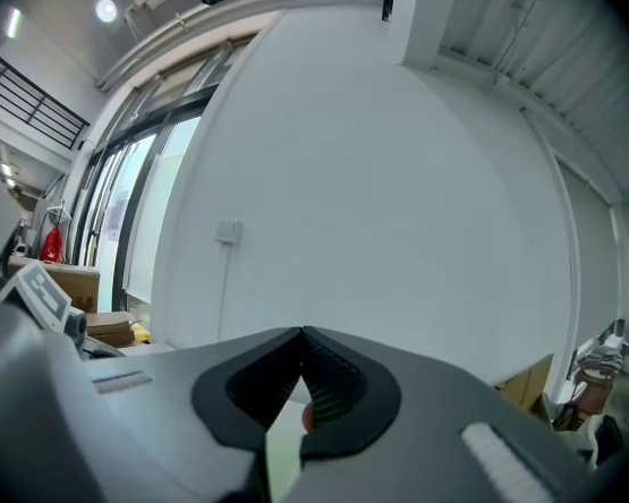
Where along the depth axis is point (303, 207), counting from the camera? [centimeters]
It's about 57.8 centimeters away.

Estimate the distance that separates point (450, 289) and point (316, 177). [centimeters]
Around 61.0 centimeters.

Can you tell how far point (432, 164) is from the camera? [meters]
Its depth is about 0.557 meters.

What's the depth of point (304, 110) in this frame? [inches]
Its depth is about 25.0 inches.

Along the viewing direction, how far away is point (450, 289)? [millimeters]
Point (450, 289) sits about 496 millimeters away.

